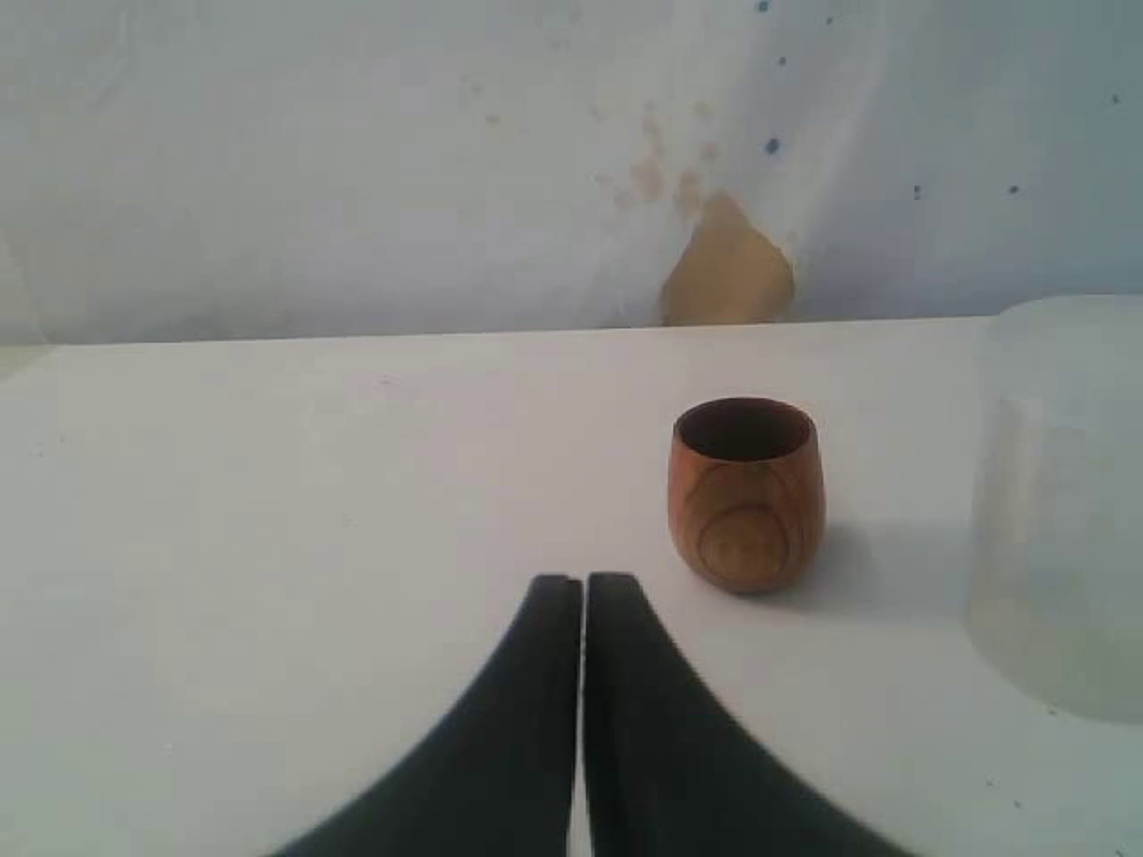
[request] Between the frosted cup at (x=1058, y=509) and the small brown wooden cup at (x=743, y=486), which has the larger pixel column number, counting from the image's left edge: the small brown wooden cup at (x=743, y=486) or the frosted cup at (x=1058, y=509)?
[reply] the frosted cup
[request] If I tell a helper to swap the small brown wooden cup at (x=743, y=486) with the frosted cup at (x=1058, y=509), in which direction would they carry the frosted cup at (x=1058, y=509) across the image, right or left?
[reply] left
